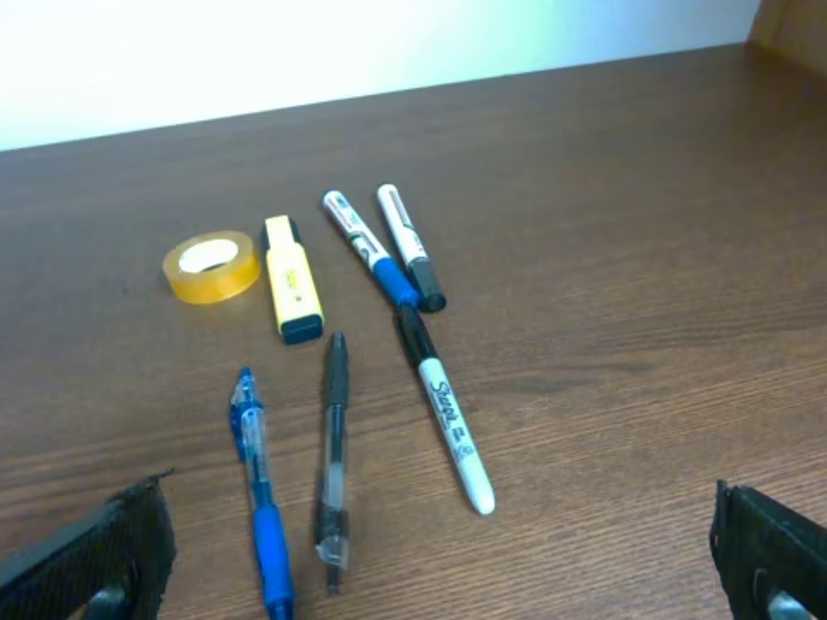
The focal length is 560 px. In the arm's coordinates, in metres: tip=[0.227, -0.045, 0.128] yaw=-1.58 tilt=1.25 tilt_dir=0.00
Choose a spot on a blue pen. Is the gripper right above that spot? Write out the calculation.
Blue pen: pixel (247, 410)
Spot straight below the gripper: below the picture
Gap right in the picture ≈ -0.106 m
Gap up in the picture ≈ 0.123 m
Picture right, in the arm's axes = (cos(yaw), sin(yaw)) = (cos(-1.58), sin(-1.58)) = (-0.009, -1.000)
Picture up, in the arm's axes = (-sin(yaw), cos(yaw)) = (1.000, -0.009)
Move = gap right × picture right + gap up × picture up = -0.106 × (-0.009, -1.000) + 0.123 × (1.000, -0.009) = (0.124, 0.105) m
Target = tip + move = (0.227, -0.045) + (0.124, 0.105) = (0.351, 0.060) m
Distance to move = √(0.124² + 0.105²) = 0.162 m
Lined up (within 0.02 m)? 0.162 ≥ 0.02, so no
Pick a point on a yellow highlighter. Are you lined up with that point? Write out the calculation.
Yellow highlighter: pixel (300, 319)
Spot straight below the gripper: below the picture
Gap right in the picture ≈ -0.090 m
Gap up in the picture ≈ 0.183 m
Picture right, in the arm's axes = (cos(yaw), sin(yaw)) = (cos(-1.58), sin(-1.58)) = (-0.009, -1.000)
Picture up, in the arm's axes = (-sin(yaw), cos(yaw)) = (1.000, -0.009)
Move = gap right × picture right + gap up × picture up = -0.090 × (-0.009, -1.000) + 0.183 × (1.000, -0.009) = (0.184, 0.088) m
Target = tip + move = (0.227, -0.045) + (0.184, 0.088) = (0.411, 0.043) m
Distance to move = √(0.184² + 0.088²) = 0.204 m
Lined up (within 0.02 m)? 0.204 ≥ 0.02, so no
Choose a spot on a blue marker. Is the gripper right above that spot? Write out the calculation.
Blue marker: pixel (404, 295)
Spot straight below the gripper: below the picture
Gap right in the picture ≈ -0.032 m
Gap up in the picture ≈ 0.203 m
Picture right, in the arm's axes = (cos(yaw), sin(yaw)) = (cos(-1.58), sin(-1.58)) = (-0.009, -1.000)
Picture up, in the arm's axes = (-sin(yaw), cos(yaw)) = (1.000, -0.009)
Move = gap right × picture right + gap up × picture up = -0.032 × (-0.009, -1.000) + 0.203 × (1.000, -0.009) = (0.203, 0.030) m
Target = tip + move = (0.227, -0.045) + (0.203, 0.030) = (0.430, -0.015) m
Distance to move = √(0.203² + 0.030²) = 0.205 m
Lined up (within 0.02 m)? 0.205 ≥ 0.02, so no
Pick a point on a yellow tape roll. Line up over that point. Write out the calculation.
Yellow tape roll: pixel (212, 266)
Spot straight below the gripper: below the picture
Gap right in the picture ≈ -0.159 m
Gap up in the picture ≈ 0.238 m
Picture right, in the arm's axes = (cos(yaw), sin(yaw)) = (cos(-1.58), sin(-1.58)) = (-0.009, -1.000)
Picture up, in the arm's axes = (-sin(yaw), cos(yaw)) = (1.000, -0.009)
Move = gap right × picture right + gap up × picture up = -0.159 × (-0.009, -1.000) + 0.238 × (1.000, -0.009) = (0.239, 0.157) m
Target = tip + move = (0.227, -0.045) + (0.239, 0.157) = (0.466, 0.112) m
Distance to move = √(0.239² + 0.157²) = 0.286 m
Lined up to begin with (within 0.02 m)? 0.286 ≥ 0.02, so no
